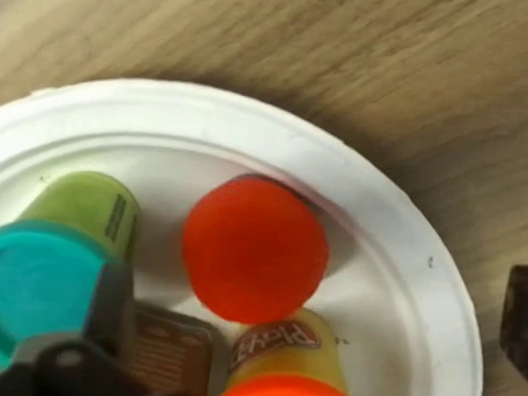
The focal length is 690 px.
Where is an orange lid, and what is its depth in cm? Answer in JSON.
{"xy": [256, 253], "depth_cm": 20.2}
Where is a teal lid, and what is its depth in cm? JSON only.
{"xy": [29, 270], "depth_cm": 19.3}
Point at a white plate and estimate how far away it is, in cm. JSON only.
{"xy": [172, 135], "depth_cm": 20.7}
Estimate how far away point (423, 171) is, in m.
0.224
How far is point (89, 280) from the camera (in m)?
0.190
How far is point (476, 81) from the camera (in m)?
0.210
